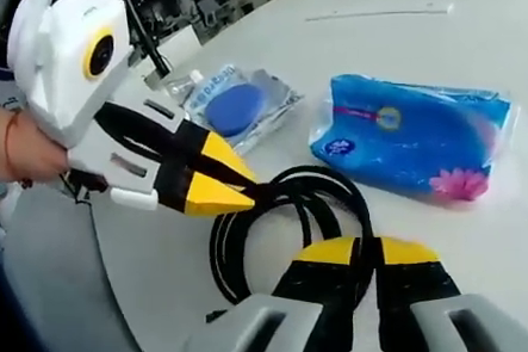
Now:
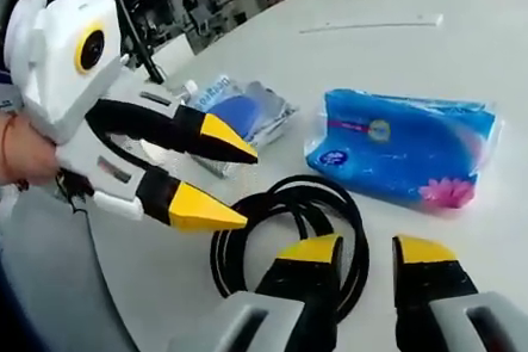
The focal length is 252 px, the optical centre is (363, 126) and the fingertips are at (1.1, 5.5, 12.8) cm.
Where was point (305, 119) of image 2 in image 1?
[310, 106]
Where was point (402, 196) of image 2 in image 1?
[411, 187]
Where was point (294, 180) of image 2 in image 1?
[299, 171]
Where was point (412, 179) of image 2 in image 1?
[423, 170]
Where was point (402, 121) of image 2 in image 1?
[412, 108]
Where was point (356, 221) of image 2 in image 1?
[363, 214]
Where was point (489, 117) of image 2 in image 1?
[503, 105]
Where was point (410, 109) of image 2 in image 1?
[421, 96]
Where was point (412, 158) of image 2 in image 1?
[423, 147]
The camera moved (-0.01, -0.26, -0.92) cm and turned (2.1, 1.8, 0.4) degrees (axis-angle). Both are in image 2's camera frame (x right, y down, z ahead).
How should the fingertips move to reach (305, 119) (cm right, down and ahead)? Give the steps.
In image 1: (310, 106)
Lens distortion: small
Without the rotation = (310, 106) rotated by (-2.1, -1.8, -0.4) degrees = (302, 116)
Parallax in x = 302 − 305 = -3 px, too small to triangulate
Depth ≈ 26.4 cm
Right of the camera = (x − centre x) × depth ÷ focal length = (305 − 363) × 26.4 ÷ 252 = -6.1 cm
Down from the camera = (y − centre y) × depth ÷ focal length = (119 − 126) × 26.4 ÷ 252 = -0.7 cm
Offset = (right, down, depth) − fingertips = (-6.1, -0.7, 26.4) − (1.1, 5.5, 12.8) = (-7.2, -6.2, 13.6) cm
Between the fingers? no
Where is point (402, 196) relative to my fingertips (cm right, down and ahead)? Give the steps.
In image 1: (411, 187)
Lens distortion: small
Without the rotation = (411, 187) rotated by (-2.1, -1.8, -0.4) degrees = (404, 196)
Parallax in x = 404 − 402 = 2 px, too small to triangulate
Depth ≈ 16.1 cm
Right of the camera ≈ 2.6 cm
Down from the camera ≈ 4.6 cm
Offset = (right, down, depth) − fingertips = (2.6, 4.6, 16.1) − (1.1, 5.5, 12.8) = (1.5, -0.9, 3.3) cm
Between the fingers? no
